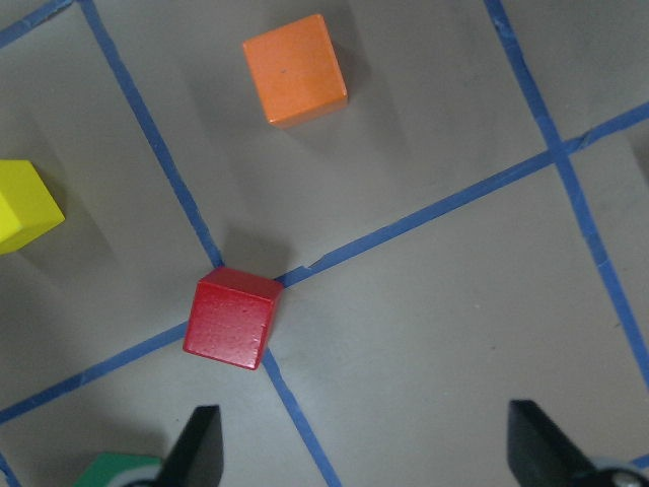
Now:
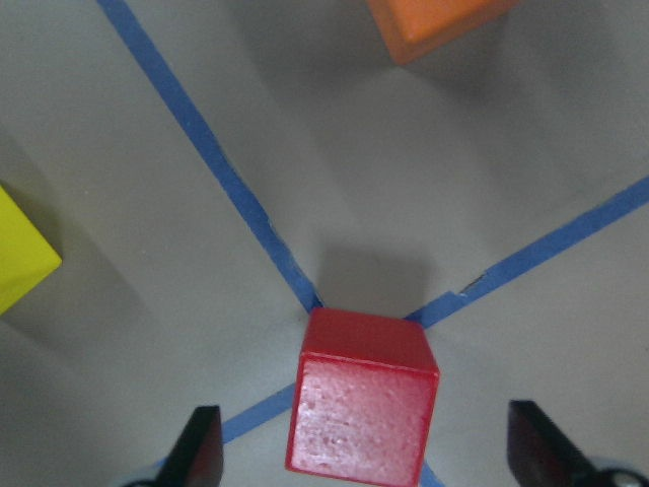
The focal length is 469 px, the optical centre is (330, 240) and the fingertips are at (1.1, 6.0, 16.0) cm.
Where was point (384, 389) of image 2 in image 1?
[242, 307]
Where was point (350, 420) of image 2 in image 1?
[222, 324]
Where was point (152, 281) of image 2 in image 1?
[120, 238]
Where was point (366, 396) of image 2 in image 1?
[232, 311]
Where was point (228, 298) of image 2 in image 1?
[166, 255]
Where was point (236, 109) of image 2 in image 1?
[185, 140]
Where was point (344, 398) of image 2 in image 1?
[219, 310]
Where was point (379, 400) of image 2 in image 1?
[239, 313]
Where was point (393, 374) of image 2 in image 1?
[248, 299]
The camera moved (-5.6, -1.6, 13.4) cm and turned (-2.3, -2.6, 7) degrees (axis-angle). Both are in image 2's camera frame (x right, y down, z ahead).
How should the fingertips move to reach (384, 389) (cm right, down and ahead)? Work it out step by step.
In image 1: (242, 307)
Lens distortion: small
Without the rotation = (242, 307) rotated by (2.3, 2.6, -7) degrees = (272, 296)
Parallax in x = 272 - 384 = -112 px
Pixels from centre = 272 - 330 = -58 px
Depth = (focal length * move right - pixels from centre * move ahead) / parallax = (469 * (-5.6) - (-58) * 13.4) / (-112) = (-2626.4 - (-777.2)) / (-112) = -1849.2 / (-112) = 16.5 cm
Right of the camera = (x - centre x) * depth / focal length = (384 - 330) * 16.5 / 469 = 1.9 cm
Down from the camera = (y - centre y) * depth / focal length = (389 - 240) * 16.5 / 469 = 5.2 cm
Offset = (right, down, depth) - fingertips = (1.9, 5.2, 16.5) - (1.1, 6.0, 16.0) = (0.8, -0.8, 0.5) cm
Between the fingers? maybe
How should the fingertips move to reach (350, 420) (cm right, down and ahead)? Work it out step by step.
In image 1: (222, 324)
Lens distortion: small
Without the rotation = (222, 324) rotated by (2.3, 2.6, -7) degrees = (254, 315)
Parallax in y = 315 - 420 = -105 px
Pixels from centre = 315 - 240 = 75 px
Depth = (focal length * move down - pixels from centre * move ahead) / parallax = (469 * (-1.6) - 75 * 13.4) / (-105) = (-750.4 - 1005) / (-105) = -1755.4 / (-105) = 16.7 cm
Right of the camera = (x - centre x) * depth / focal length = (350 - 330) * 16.7 / 469 = 0.7 cm
Down from the camera = (y - centre y) * depth / focal length = (420 - 240) * 16.7 / 469 = 6.4 cm
Offset = (right, down, depth) - fingertips = (0.7, 6.4, 16.7) - (1.1, 6.0, 16.0) = (-0.4, 0.4, 0.7) cm
Between the fingers? maybe
